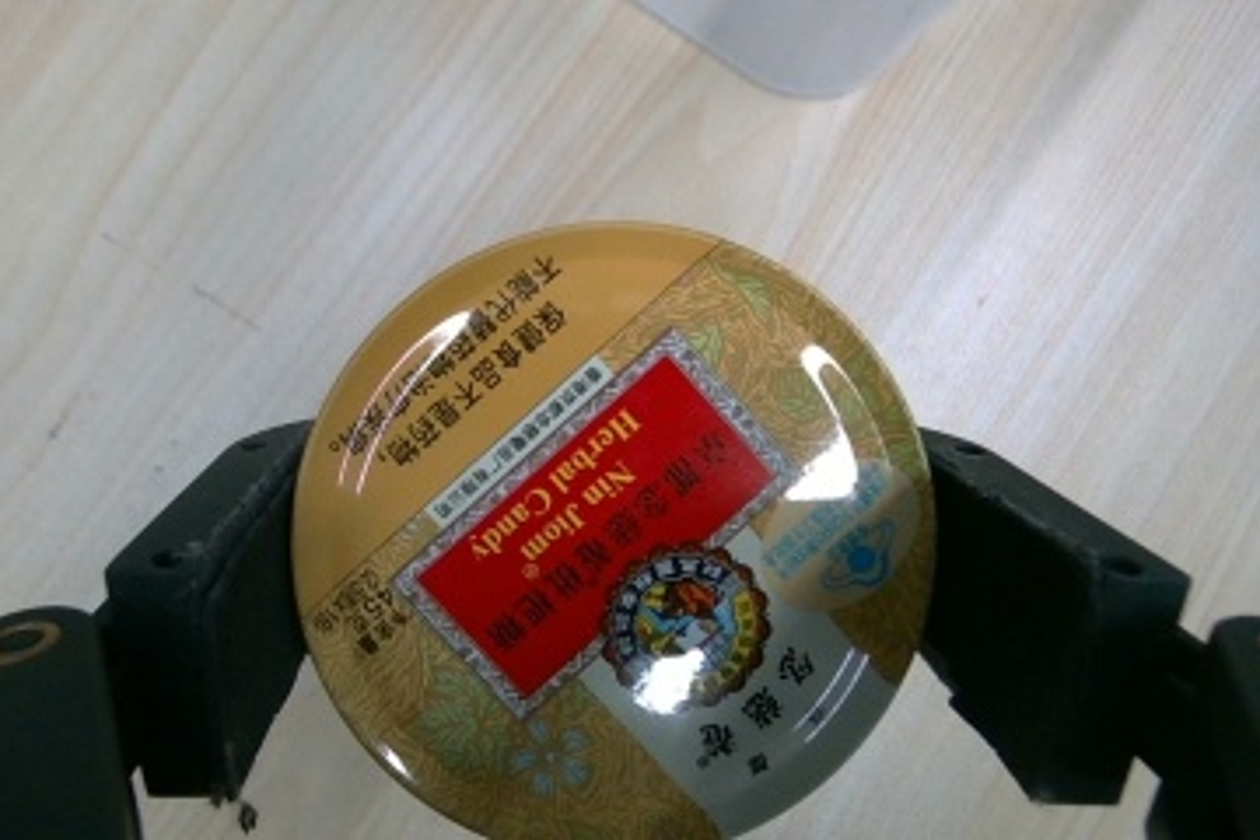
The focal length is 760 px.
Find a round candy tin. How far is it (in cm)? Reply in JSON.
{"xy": [617, 502], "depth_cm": 7.6}
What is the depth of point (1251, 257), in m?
0.20
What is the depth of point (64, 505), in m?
0.18
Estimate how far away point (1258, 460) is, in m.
0.19
